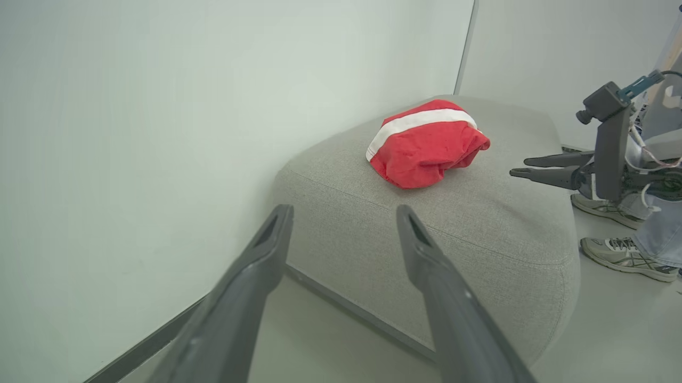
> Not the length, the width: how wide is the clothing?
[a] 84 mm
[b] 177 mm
b
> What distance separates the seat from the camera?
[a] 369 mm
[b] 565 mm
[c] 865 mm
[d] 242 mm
a
